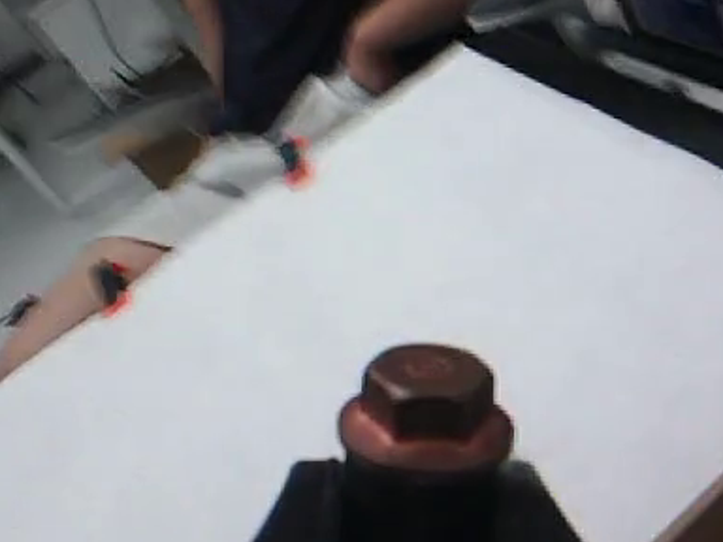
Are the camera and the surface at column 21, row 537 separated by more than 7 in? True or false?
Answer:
true
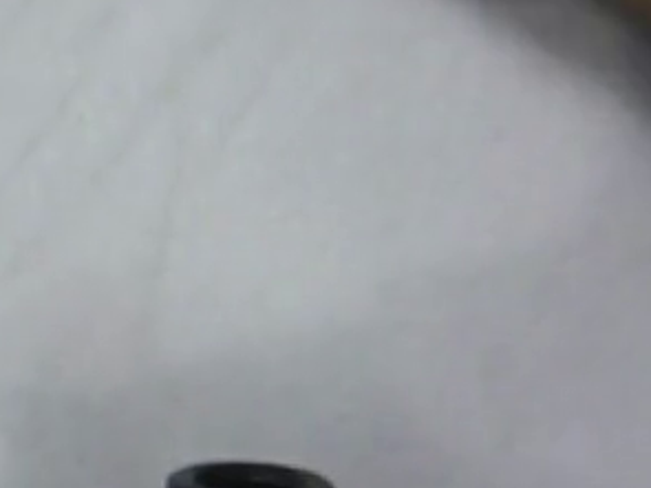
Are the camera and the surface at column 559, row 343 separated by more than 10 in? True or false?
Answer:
false
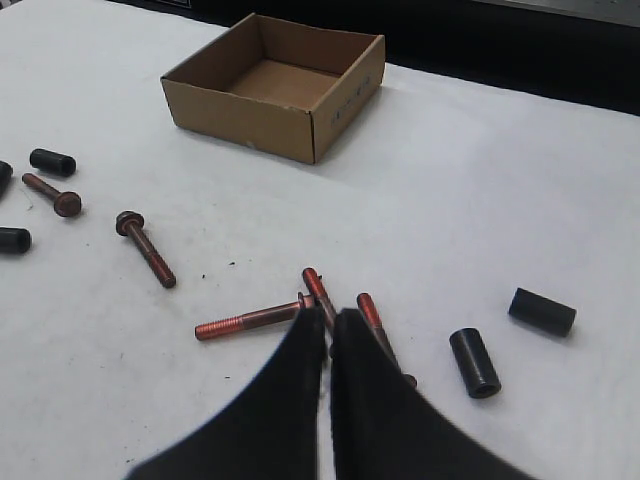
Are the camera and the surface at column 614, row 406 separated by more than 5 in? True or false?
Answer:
true
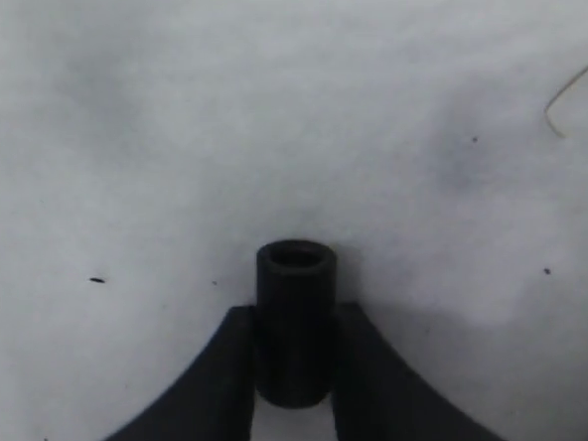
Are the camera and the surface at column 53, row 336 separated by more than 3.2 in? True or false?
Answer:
true
